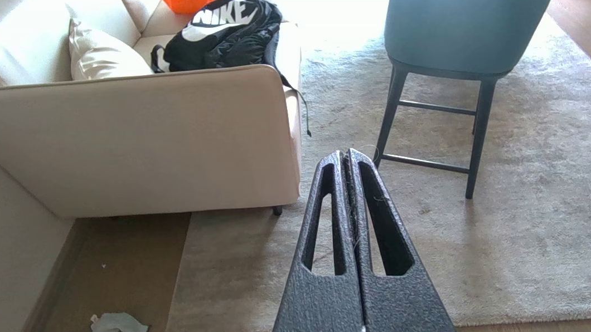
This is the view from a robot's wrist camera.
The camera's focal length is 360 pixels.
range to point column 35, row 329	1.16 m
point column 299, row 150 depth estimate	1.18 m
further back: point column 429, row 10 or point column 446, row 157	point column 446, row 157
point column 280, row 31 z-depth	1.37 m
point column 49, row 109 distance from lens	0.93 m
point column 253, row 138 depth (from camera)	1.00 m
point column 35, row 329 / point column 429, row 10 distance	1.50 m
